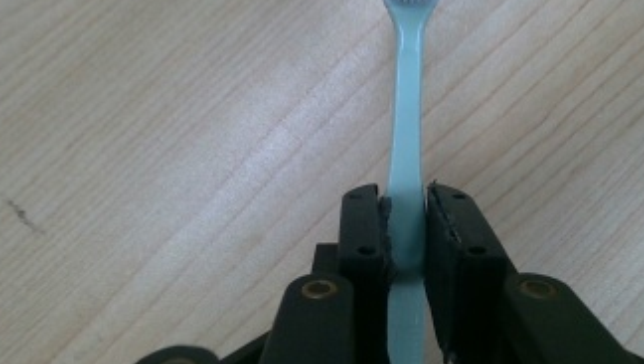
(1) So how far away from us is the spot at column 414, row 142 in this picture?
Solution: 10.2 cm
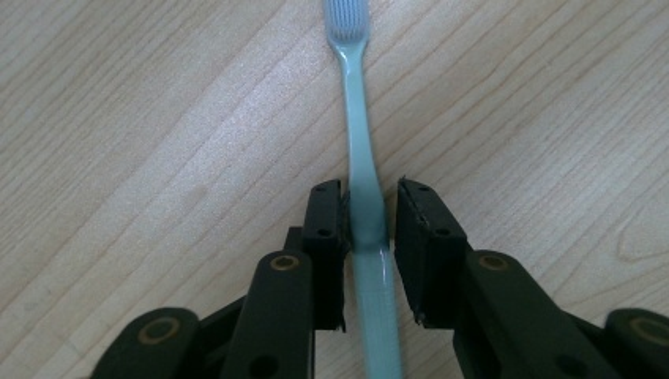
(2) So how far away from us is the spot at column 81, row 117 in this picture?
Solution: 10.8 cm
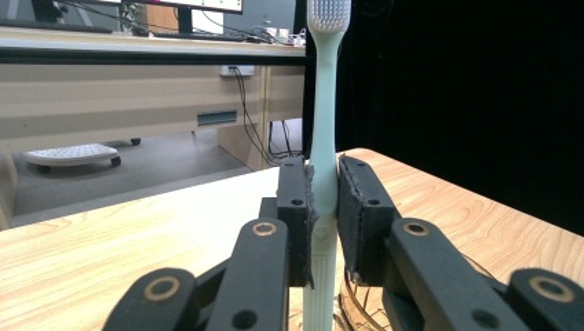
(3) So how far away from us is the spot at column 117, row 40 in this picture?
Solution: 107.0 cm
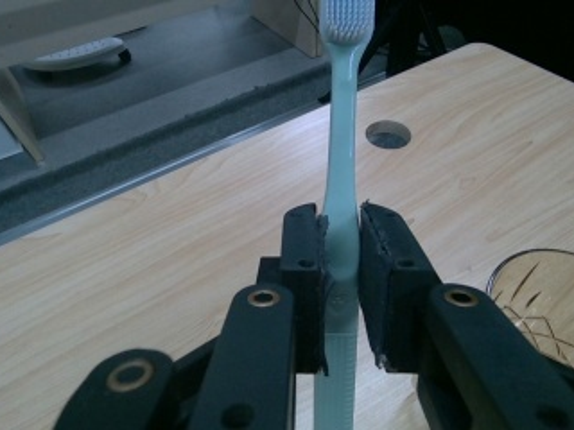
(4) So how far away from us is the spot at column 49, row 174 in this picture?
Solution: 132.8 cm
